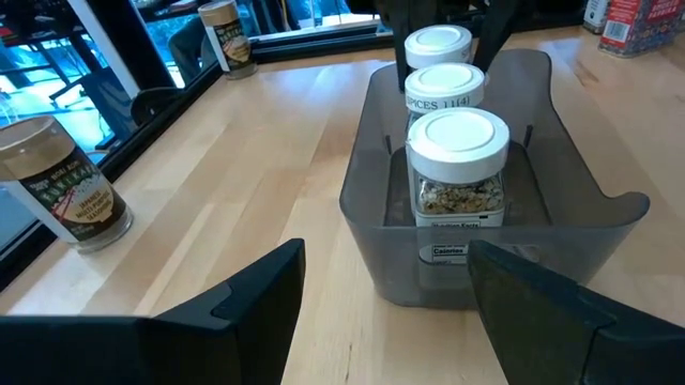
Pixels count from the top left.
Question: If you faced the camera, which of your ears, left or right, would be farther from the white lid at (457, 137)?
(A) right
(B) left
Answer: A

Question: Would a left-to-right scan of this photo reach the white-lidded jar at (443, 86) before the tan lid at (36, 143)?
(A) yes
(B) no
Answer: B

Question: Panning which way, left or right, would be a mistake if you want the tan lid at (36, 143) centred in the shot?
(A) right
(B) left
Answer: A

Question: Moving straight at a fixed speed, which of the tan lid at (36, 143) or the white lid at (457, 137) would take the camera fewer seconds to touch?
(A) the tan lid
(B) the white lid
Answer: B

